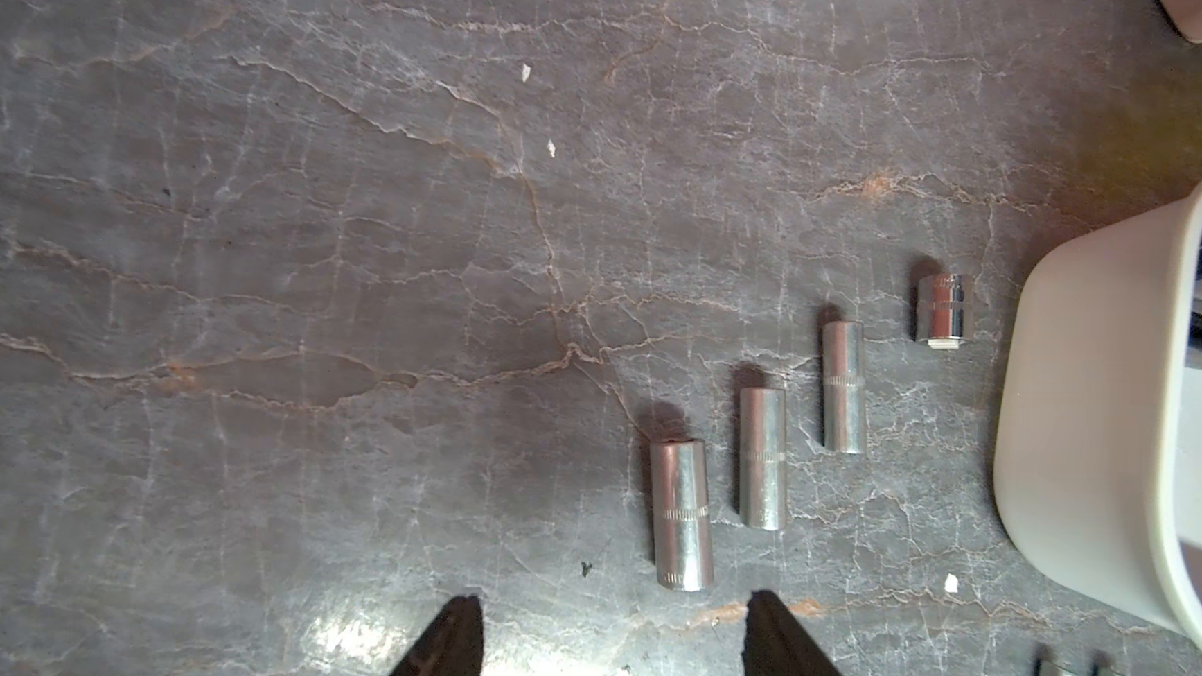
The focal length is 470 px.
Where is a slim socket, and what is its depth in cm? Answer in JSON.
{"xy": [845, 347], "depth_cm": 18.2}
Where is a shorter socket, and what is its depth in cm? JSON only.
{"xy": [762, 448], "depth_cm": 17.0}
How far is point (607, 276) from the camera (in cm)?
17.8
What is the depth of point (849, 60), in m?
0.209
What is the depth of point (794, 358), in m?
0.191
